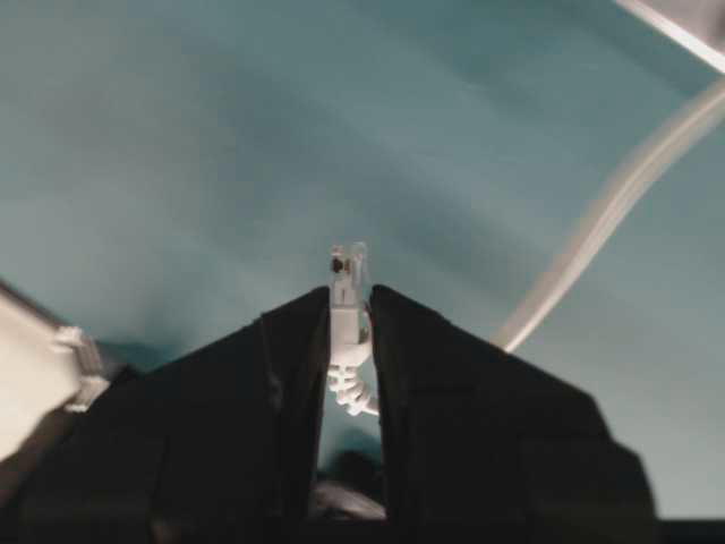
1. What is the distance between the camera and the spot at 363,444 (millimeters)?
288 mm.
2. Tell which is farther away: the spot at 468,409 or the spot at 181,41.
The spot at 181,41.
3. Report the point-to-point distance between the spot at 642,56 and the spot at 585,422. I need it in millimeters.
164 mm.
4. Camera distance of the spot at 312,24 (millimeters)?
224 mm.
